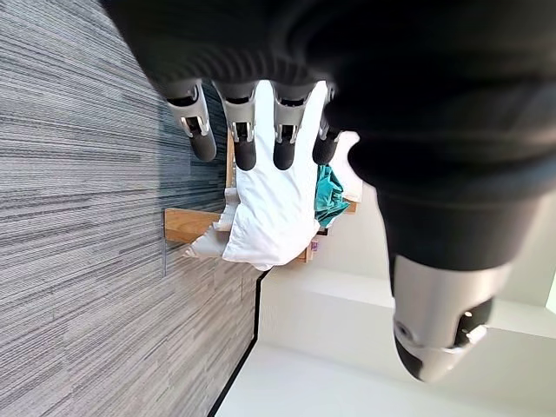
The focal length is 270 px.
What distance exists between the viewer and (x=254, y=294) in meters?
2.32

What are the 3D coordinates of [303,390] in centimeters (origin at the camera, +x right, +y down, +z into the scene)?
(14.8, 123.8, 201.8)

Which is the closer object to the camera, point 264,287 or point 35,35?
point 35,35

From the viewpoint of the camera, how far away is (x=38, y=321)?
2.108 feet

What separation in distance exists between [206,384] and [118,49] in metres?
1.66

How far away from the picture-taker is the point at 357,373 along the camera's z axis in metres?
2.19

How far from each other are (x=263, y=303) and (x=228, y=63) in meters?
2.39

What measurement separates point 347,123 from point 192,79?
5.6 cm

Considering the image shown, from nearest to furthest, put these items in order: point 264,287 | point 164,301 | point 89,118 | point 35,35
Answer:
point 35,35
point 89,118
point 164,301
point 264,287

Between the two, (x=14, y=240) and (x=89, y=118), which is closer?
(x=14, y=240)

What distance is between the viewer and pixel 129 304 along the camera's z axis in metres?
0.92

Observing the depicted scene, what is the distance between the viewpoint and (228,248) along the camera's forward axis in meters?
0.92

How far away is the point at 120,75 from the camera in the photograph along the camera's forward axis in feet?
2.57

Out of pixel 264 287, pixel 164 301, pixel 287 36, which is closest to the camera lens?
pixel 287 36

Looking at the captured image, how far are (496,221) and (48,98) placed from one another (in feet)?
2.77

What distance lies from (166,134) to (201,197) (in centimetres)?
36.2

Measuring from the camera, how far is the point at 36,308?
0.64 m

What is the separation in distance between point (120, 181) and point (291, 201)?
0.53 meters

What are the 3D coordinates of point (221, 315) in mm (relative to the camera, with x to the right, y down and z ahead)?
(-390, 569, 1686)

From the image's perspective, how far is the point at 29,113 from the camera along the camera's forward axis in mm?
573

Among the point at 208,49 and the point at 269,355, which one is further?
the point at 269,355

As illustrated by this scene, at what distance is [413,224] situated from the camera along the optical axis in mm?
71

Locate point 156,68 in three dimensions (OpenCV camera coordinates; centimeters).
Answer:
(-4.0, -4.9, 8.5)
